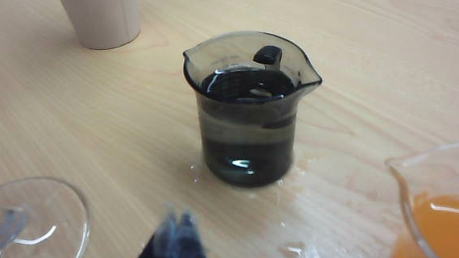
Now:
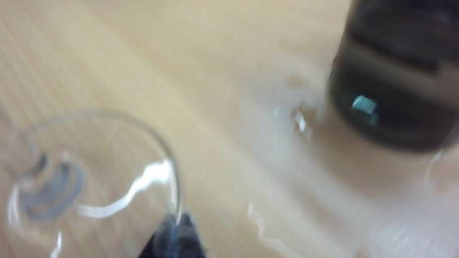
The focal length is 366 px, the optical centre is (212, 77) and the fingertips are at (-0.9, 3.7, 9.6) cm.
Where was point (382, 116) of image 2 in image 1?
[236, 169]
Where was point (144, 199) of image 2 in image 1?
[64, 234]
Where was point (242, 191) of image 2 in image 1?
[142, 232]
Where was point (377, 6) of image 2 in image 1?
[208, 100]
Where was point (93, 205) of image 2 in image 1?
[27, 239]
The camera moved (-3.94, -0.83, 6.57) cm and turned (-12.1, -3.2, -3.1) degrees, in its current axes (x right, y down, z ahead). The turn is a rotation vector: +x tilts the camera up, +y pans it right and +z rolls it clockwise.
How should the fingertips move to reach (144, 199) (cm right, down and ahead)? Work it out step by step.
In image 1: (64, 234)
Lens distortion: small
Without the rotation = (64, 234) rotated by (12.1, 3.2, 3.1) degrees = (90, 140)
Shift in y = 140 − 199 = -59 px
Pixels from centre = 140 − 77 = 63 px
Depth = (focal length × move down − pixels from centre × move ahead) ÷ shift = (366 × (-0.83) − 63 × 6.57) ÷ (-59) = (-303.78 − 413.91) ÷ (-59) = -717.69 ÷ (-59) = 12.2 cm
Right of the camera = (x − centre x) × depth ÷ focal length = (144 − 212) × 12.2 ÷ 366 = -2.3 cm
Down from the camera = (y − centre y) × depth ÷ focal length = (199 − 77) × 12.2 ÷ 366 = 4.1 cm
From the fingertips = (right, down, depth) − fingertips = (-2.3, 4.1, 12.2) − (-0.9, 3.7, 9.6) = (-1.4, 0.4, 2.6) cm
Between the fingers? no
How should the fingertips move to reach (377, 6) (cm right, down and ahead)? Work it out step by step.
In image 1: (208, 100)
Lens distortion: small
Without the rotation = (208, 100) rotated by (12.1, 3.2, 3.1) degrees = (229, 23)
Shift in x = 229 − 377 = -148 px
Pixels from centre = 229 − 212 = 17 px
Depth = (focal length × move right − pixels from centre × move ahead) ÷ shift = (366 × (-3.94) − 17 × 6.57) ÷ (-148) = (-1442.04 − 111.69) ÷ (-148) = -1553.73 ÷ (-148) = 10.5 cm
Right of the camera = (x − centre x) × depth ÷ focal length = (377 − 212) × 10.5 ÷ 366 = 4.7 cm
Down from the camera = (y − centre y) × depth ÷ focal length = (6 − 77) × 10.5 ÷ 366 = -2.0 cm
From the fingertips = (right, down, depth) − fingertips = (4.7, -2.0, 10.5) − (-0.9, 3.7, 9.6) = (5.6, -5.7, 0.9) cm
Between the fingers? no
